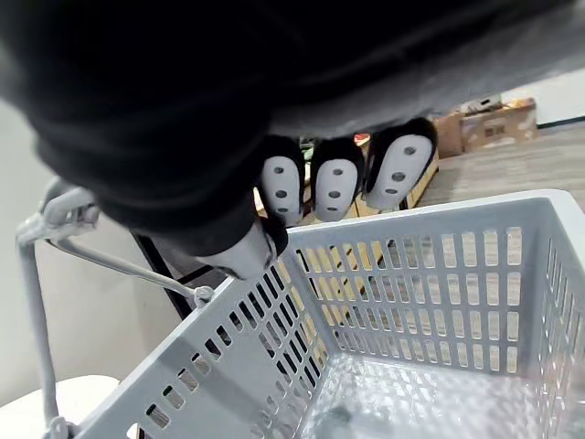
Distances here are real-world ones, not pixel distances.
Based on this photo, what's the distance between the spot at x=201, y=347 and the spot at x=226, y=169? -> 0.206m
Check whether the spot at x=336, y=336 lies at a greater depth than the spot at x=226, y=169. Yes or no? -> Yes
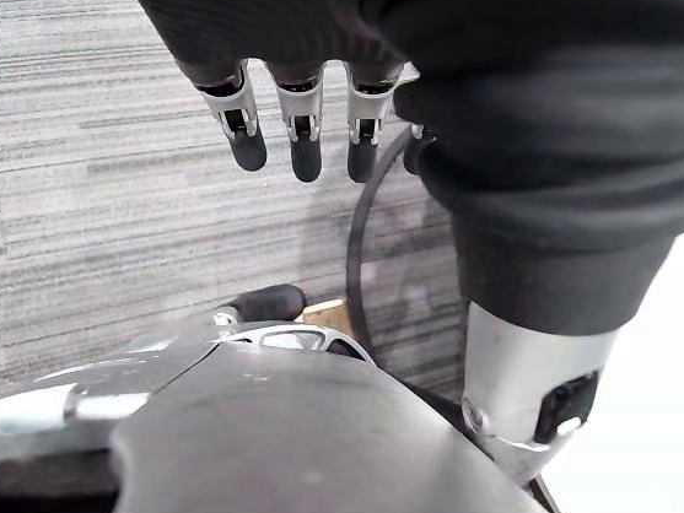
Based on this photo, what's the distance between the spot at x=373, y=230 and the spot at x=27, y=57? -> 0.574m
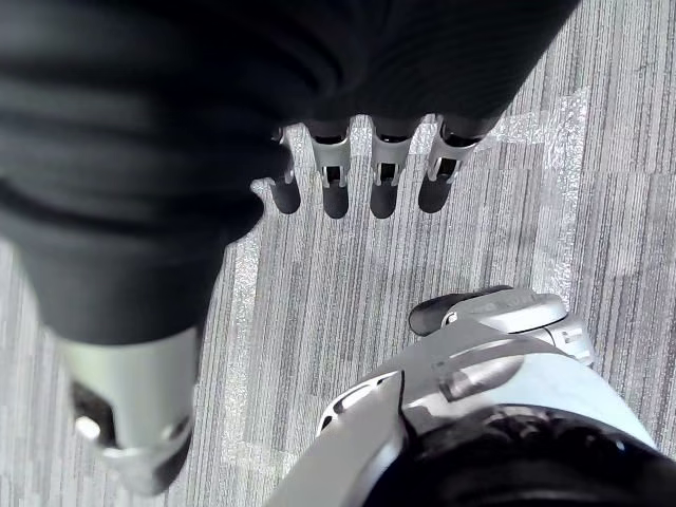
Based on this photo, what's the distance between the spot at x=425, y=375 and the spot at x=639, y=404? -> 0.598m
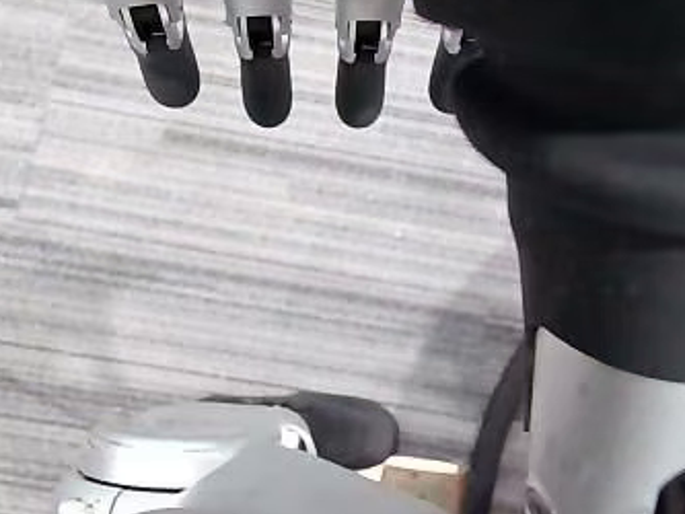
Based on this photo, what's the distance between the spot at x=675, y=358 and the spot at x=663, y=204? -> 0.018m
